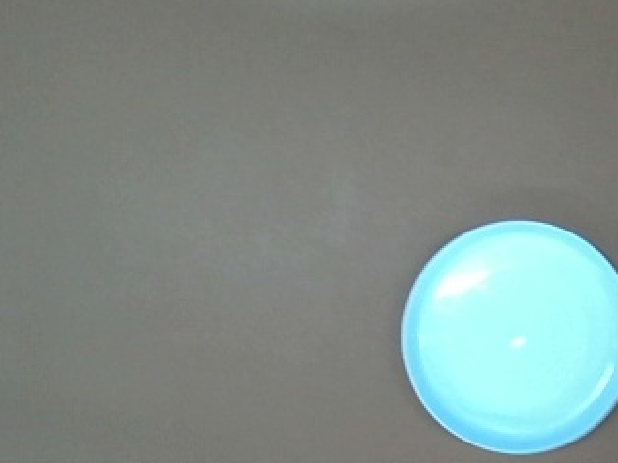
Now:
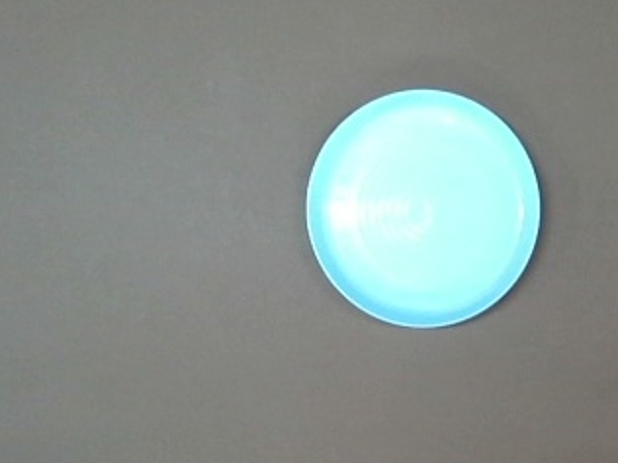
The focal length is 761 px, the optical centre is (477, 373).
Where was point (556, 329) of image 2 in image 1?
out of view
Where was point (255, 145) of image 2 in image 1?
[361, 254]
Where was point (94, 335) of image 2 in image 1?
[182, 416]
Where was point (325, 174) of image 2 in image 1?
[426, 290]
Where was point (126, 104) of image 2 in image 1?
[244, 202]
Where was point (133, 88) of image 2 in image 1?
[253, 188]
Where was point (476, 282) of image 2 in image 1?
[561, 412]
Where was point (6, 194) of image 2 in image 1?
[120, 273]
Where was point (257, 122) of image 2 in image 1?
[366, 232]
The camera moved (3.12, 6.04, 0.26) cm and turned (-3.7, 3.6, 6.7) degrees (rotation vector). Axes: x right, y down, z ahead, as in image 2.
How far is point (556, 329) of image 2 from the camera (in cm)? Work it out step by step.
Match in image 1: out of view, so can't triangulate
Depth ≈ 62.6 cm
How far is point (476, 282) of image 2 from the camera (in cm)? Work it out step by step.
Match in image 1: (561, 412)
Lens distortion: small
With the camera's turn undone = (561, 412) rotated by (3.7, -3.6, -6.7) degrees = (514, 356)
Parallax in y = 356 - 282 = 74 px
Pixels from centre = 356 - 373 = -17 px
Depth = (focal length · move down - pixels from centre · move ahead) / parallax = (761 · 6.04 - (-17) · 0.26) / 74 = (4596.44 - (-4.42)) / 74 = 4600.86 / 74 = 62.2 cm
